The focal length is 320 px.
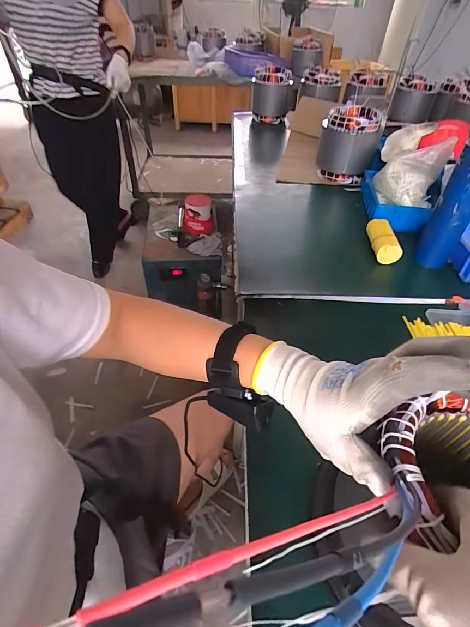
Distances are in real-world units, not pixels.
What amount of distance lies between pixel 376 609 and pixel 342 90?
61.65 inches

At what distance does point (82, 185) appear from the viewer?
1860 millimetres

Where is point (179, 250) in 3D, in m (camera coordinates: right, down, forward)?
(-0.227, -0.256, 1.322)

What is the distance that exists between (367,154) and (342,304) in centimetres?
57.9

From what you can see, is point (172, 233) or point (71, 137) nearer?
point (172, 233)

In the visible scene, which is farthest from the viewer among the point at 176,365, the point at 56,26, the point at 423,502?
the point at 56,26

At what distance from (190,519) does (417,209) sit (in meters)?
1.041

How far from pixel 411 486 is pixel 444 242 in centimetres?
56.7

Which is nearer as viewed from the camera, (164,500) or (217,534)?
(164,500)

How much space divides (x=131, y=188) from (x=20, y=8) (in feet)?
3.104

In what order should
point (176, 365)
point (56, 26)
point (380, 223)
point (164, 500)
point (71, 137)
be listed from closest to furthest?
1. point (176, 365)
2. point (164, 500)
3. point (380, 223)
4. point (56, 26)
5. point (71, 137)

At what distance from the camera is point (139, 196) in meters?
2.080

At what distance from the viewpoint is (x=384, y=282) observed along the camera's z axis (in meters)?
0.626

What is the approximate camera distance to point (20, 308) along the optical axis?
268 mm

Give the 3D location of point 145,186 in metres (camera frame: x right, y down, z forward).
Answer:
(-0.568, -0.806, 2.056)

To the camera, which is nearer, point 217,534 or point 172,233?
point 217,534

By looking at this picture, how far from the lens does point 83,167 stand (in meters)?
1.783

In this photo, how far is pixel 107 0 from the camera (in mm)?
1148

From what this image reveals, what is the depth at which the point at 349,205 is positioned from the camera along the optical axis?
0.796 meters

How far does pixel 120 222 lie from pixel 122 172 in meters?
0.287

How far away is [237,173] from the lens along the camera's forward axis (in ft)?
3.186

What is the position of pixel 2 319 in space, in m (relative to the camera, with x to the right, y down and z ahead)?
(-0.184, 0.005, 0.257)

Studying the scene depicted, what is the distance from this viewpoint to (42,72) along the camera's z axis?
1.245m
